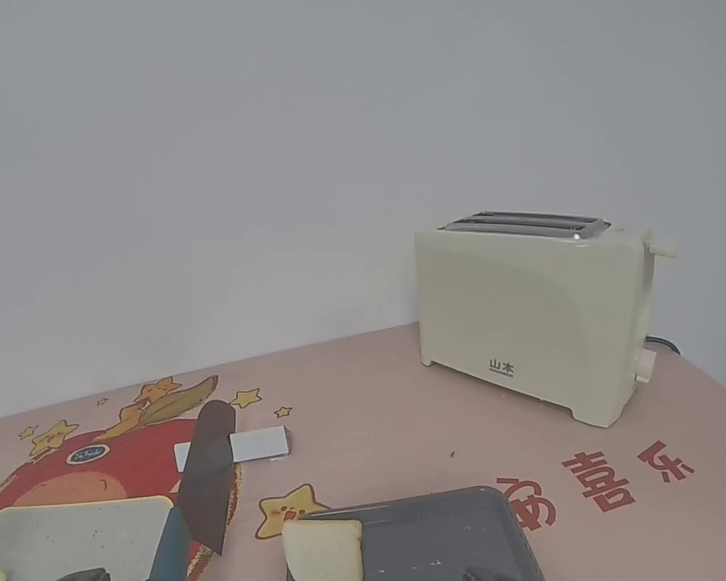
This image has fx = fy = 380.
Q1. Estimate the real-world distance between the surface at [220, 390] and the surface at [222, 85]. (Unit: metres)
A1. 0.397 m

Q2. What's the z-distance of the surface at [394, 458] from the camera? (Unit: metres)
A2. 0.309 m

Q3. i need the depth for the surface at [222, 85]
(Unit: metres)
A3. 0.445 m

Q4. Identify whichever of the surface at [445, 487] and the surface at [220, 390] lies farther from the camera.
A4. the surface at [220, 390]

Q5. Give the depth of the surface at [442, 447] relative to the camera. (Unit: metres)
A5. 0.315 m

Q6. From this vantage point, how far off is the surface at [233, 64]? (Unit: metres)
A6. 0.441 m

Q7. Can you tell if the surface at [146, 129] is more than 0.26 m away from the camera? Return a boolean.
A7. true

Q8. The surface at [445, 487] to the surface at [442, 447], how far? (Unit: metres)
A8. 0.046 m

